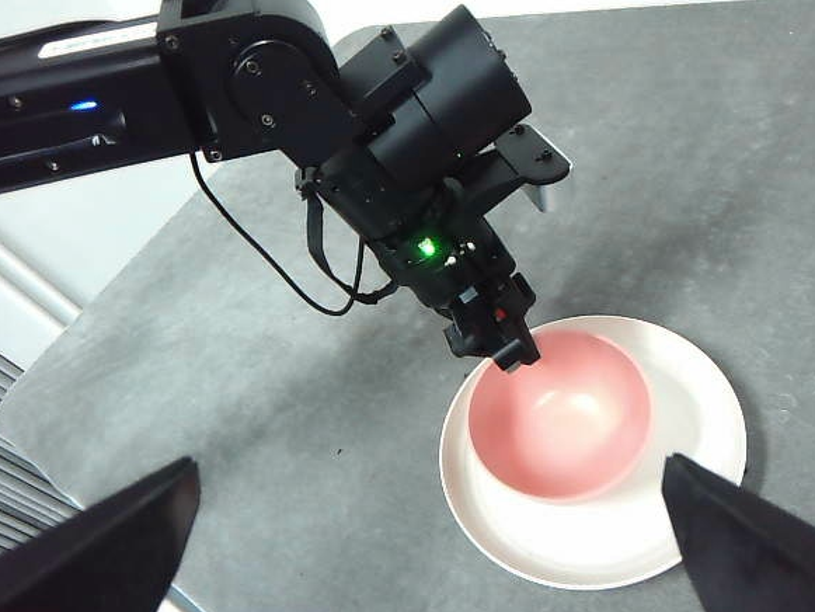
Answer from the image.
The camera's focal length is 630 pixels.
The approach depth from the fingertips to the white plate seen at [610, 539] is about 22.1 cm.
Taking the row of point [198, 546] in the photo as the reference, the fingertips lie above it.
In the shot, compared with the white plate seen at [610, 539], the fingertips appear higher.
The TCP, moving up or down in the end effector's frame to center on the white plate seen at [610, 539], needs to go 20.1 cm down.
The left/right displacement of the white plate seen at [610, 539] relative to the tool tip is 11.4 cm right.
